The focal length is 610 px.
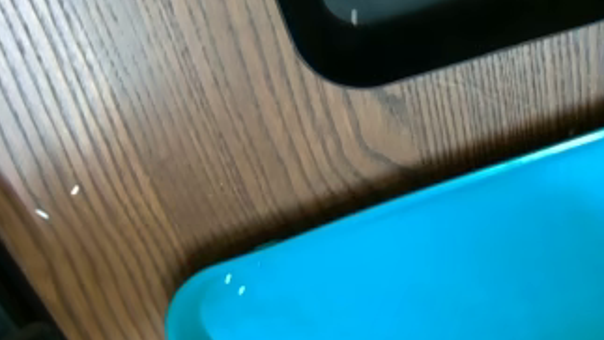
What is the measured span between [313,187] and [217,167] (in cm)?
4.5

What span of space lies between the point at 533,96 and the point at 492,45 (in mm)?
49

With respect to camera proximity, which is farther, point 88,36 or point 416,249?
point 416,249

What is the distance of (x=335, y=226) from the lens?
281 millimetres

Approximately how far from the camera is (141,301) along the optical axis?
32.7cm

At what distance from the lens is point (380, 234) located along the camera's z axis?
0.29 metres

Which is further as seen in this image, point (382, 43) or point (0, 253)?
point (0, 253)

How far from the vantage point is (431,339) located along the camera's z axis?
0.33 m

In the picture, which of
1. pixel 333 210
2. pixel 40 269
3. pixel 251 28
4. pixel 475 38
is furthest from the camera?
pixel 40 269

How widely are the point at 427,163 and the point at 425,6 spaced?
74mm

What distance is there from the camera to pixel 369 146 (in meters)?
0.27

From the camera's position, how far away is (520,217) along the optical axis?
28.5 centimetres

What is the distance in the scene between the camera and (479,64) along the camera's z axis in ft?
0.82

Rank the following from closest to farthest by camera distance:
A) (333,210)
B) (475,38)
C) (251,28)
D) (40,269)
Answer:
1. (475,38)
2. (251,28)
3. (333,210)
4. (40,269)

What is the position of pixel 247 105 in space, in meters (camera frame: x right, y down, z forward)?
(-0.023, -0.028, 0.265)

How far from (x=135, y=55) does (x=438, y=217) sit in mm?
154

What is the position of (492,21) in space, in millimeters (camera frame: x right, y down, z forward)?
(74, -57, 226)

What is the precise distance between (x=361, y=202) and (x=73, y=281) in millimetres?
153

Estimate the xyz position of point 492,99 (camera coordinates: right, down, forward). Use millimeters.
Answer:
(83, -30, 256)

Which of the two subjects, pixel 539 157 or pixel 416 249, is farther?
pixel 416 249

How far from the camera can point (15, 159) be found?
28.5 centimetres

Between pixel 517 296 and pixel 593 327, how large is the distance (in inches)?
2.02

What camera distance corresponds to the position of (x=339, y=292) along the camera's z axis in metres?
0.31
